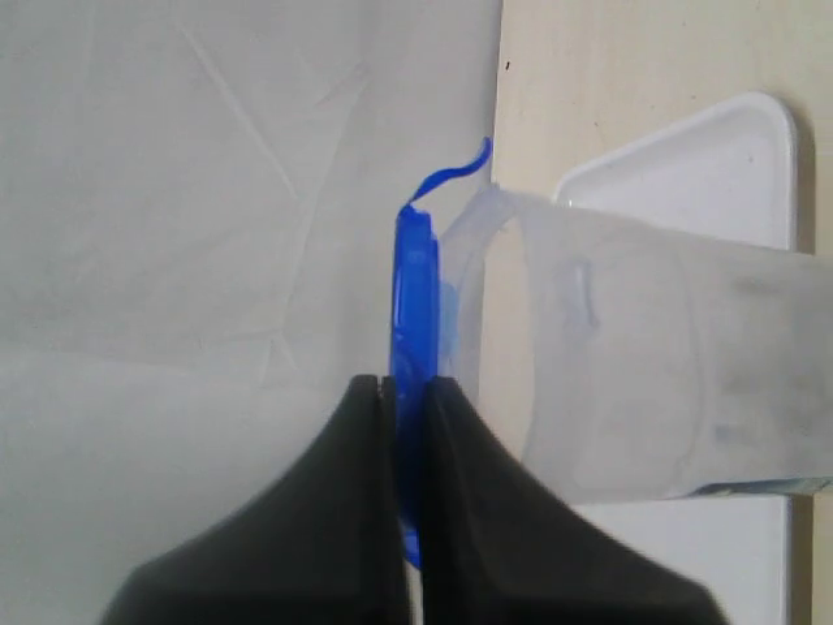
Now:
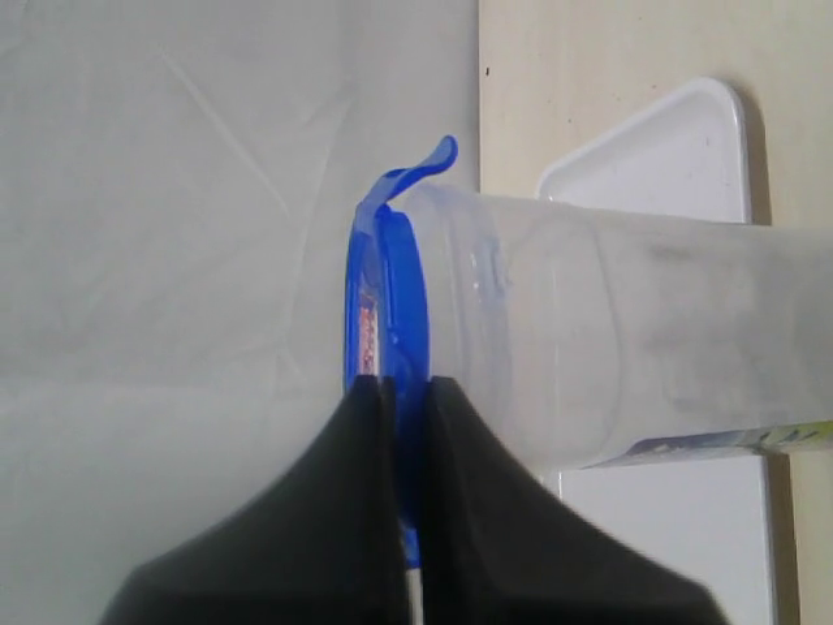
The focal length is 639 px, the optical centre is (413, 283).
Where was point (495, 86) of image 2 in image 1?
[514, 81]
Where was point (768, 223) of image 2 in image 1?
[812, 251]
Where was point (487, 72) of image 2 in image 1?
[507, 66]
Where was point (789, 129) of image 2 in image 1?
out of view
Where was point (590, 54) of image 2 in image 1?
[624, 56]
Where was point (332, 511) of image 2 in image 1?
on the gripper
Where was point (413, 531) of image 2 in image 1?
on the gripper
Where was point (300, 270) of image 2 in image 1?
[301, 255]
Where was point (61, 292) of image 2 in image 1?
[52, 260]
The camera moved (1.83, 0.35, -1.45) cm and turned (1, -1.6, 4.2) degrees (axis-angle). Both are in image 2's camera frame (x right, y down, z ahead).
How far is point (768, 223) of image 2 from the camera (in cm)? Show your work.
Same point in image 1: (812, 251)
Lens distortion: small
Without the rotation = (812, 251) rotated by (-1, 1.6, -4.2) degrees = (834, 231)
Shift in x = 834 - 768 = 66 px
Pixels from centre = 834 - 413 = 421 px
Depth = (focal length · move right - pixels from centre · move ahead) / shift = (639 · 1.83 - 421 · (-1.45)) / 66 = (1169.37 - (-610.45)) / 66 = 1779.82 / 66 = 27.0 cm
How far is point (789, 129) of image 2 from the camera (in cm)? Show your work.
Same point in image 1: out of view, so can't triangulate
Estimated depth ≈ 25.8 cm
